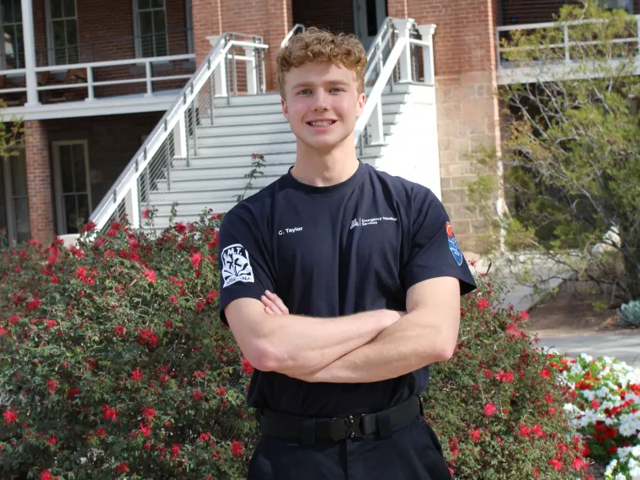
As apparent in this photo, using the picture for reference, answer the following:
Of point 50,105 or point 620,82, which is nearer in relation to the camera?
point 620,82

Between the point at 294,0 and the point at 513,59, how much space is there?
844cm

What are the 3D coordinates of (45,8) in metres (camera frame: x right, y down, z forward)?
(-6.33, -5.34, 21.89)

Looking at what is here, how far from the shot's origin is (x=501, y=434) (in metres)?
4.71

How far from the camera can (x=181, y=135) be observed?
47.5 feet

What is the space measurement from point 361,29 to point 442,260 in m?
18.6

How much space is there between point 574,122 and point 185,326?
8339 millimetres

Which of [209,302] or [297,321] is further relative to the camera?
[209,302]

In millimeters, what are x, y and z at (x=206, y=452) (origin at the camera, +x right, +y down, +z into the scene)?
(-501, 940, 4203)

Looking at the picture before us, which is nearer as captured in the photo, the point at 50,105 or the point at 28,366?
the point at 28,366

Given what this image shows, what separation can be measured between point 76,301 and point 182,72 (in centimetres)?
1660

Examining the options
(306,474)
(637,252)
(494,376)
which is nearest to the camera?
(306,474)

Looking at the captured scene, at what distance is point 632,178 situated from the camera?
11492 mm

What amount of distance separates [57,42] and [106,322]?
61.5 ft

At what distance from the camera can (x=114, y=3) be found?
21.5m

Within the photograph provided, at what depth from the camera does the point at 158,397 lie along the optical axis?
14.1ft

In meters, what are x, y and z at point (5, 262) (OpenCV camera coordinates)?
(-2.69, 0.19, 8.15)

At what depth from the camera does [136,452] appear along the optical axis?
4.19 metres

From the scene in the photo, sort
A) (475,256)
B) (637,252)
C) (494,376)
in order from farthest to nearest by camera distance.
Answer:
1. (475,256)
2. (637,252)
3. (494,376)

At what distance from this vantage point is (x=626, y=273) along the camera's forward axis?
1198 cm

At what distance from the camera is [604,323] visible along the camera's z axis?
1158cm

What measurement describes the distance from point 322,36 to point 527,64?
36.7ft

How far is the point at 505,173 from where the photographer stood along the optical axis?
12.8 metres
